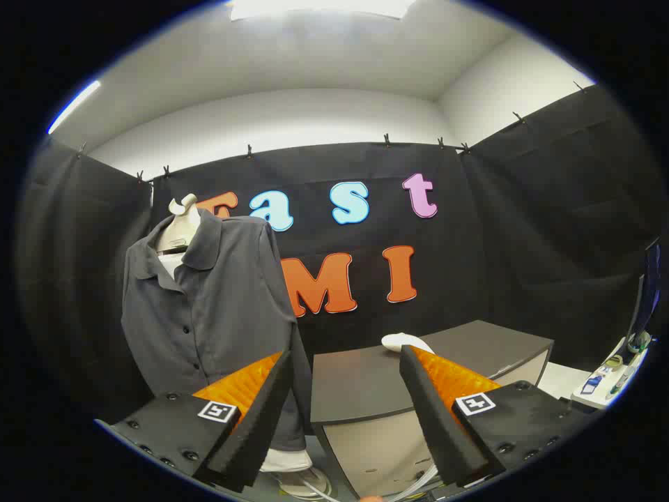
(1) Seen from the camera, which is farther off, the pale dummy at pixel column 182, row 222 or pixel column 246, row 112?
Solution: Pixel column 246, row 112 is the more distant one.
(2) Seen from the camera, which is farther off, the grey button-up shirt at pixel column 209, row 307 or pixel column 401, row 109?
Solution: Pixel column 401, row 109 is the more distant one.
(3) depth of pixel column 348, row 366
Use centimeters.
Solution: 52.8 centimeters, roughly.
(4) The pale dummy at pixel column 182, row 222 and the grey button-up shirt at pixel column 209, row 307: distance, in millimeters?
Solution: Best guess: 249 millimeters.
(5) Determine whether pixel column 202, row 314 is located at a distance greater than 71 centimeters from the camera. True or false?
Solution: false
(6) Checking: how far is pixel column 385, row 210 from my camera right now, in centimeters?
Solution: That's 123.0 centimeters.
